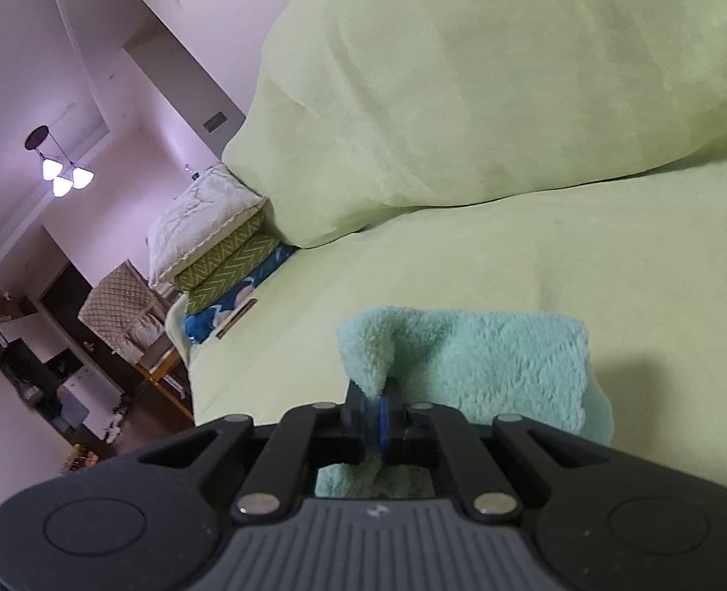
(1) Which of these is closer to the viewer: the cloth at (494, 372) or the point at (148, 391)?
Solution: cloth at (494, 372)
(2) What's the camera's distance to the point at (307, 272)? Use cm. Just the number.
Solution: 98.0
(3) What's the length of the vector from the point at (696, 369) to the point at (229, 378)? Use cm. Just the number.
Solution: 74.4
(4) What is the distance between the camera and the point at (158, 285)? Use cm. Just the number.
Solution: 118.2
(5) Determine the distance from the point at (375, 187) to the point at (158, 285). Use cm. Just the number.
Solution: 82.1
